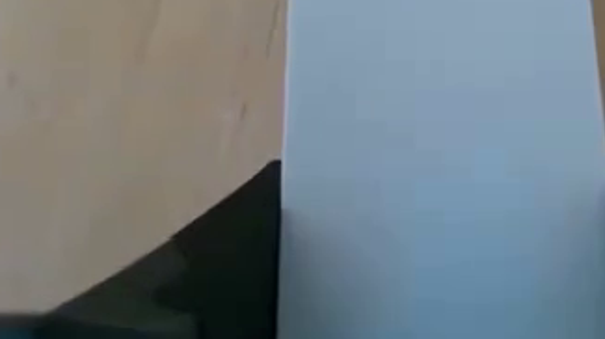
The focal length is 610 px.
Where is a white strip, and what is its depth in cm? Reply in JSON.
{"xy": [453, 317], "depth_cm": 8.3}
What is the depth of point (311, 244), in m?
0.085
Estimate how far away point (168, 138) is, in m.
0.140
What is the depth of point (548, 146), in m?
0.091
